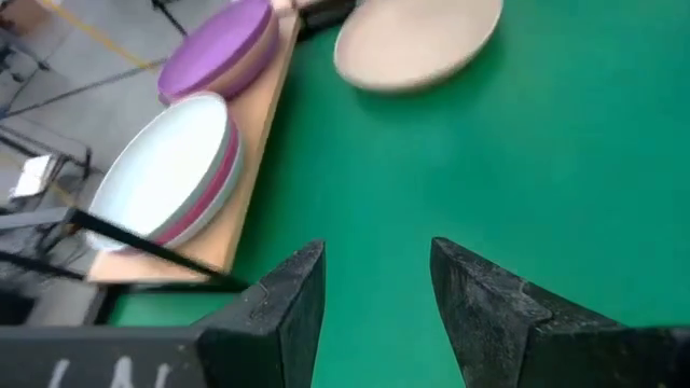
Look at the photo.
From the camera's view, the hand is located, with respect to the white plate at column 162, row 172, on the right.
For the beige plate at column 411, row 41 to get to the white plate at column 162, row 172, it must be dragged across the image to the left.
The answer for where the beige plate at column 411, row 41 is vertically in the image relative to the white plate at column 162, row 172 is up.
